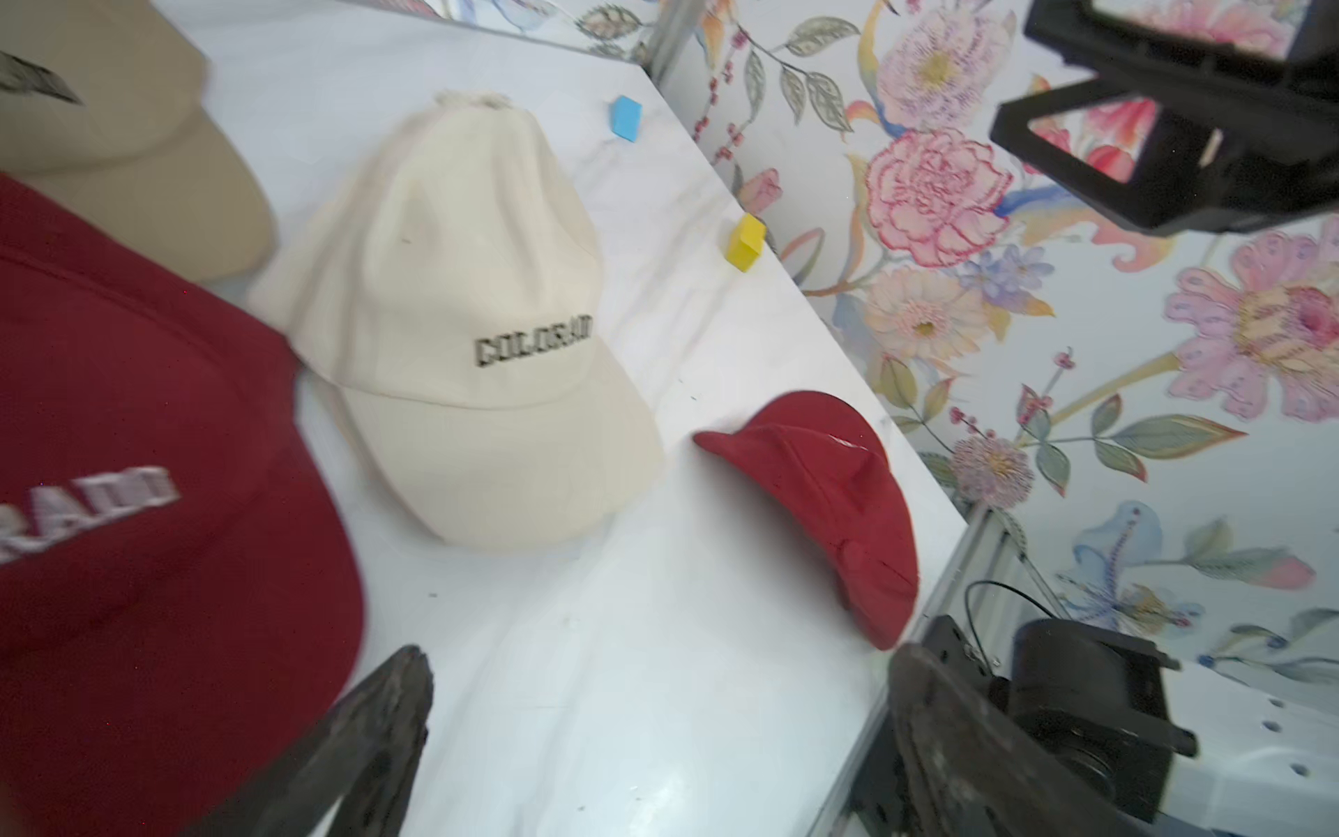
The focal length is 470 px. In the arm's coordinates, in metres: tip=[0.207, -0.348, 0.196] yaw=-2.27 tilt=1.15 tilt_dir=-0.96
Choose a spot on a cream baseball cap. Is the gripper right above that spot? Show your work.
Cream baseball cap: at (429, 294)
Going straight down, the gripper lands at: (469, 724)
Error right in the image ≈ -0.074 m
Error up in the image ≈ 0.159 m
Image right, in the arm's axes = (cos(yaw), sin(yaw)) = (cos(-2.27), sin(-2.27)) = (-0.644, -0.765)
Image up, in the arm's axes = (-sin(yaw), cos(yaw)) = (0.765, -0.644)
Move = error right × image right + error up × image up = -0.074 × (-0.644, -0.765) + 0.159 × (0.765, -0.644) = (0.169, -0.046) m
Goal = tip + move = (0.207, -0.348) + (0.169, -0.046) = (0.376, -0.394) m
Length of the move = √(0.169² + (-0.046)²) = 0.175 m
Lined up (within 0.02 m)? 0.175 ≥ 0.02, so no
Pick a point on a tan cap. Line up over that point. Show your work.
Tan cap: at (109, 137)
Going straight down, the gripper lands at: (469, 724)
Error right in the image ≈ -0.240 m
Error up in the image ≈ 0.232 m
Image right, in the arm's axes = (cos(yaw), sin(yaw)) = (cos(-2.27), sin(-2.27)) = (-0.644, -0.765)
Image up, in the arm's axes = (-sin(yaw), cos(yaw)) = (0.765, -0.644)
Move = error right × image right + error up × image up = -0.240 × (-0.644, -0.765) + 0.232 × (0.765, -0.644) = (0.332, 0.034) m
Goal = tip + move = (0.207, -0.348) + (0.332, 0.034) = (0.539, -0.314) m
Length of the move = √(0.332² + 0.034²) = 0.334 m
Lined up before the move (within 0.02 m)? 0.334 ≥ 0.02, so no
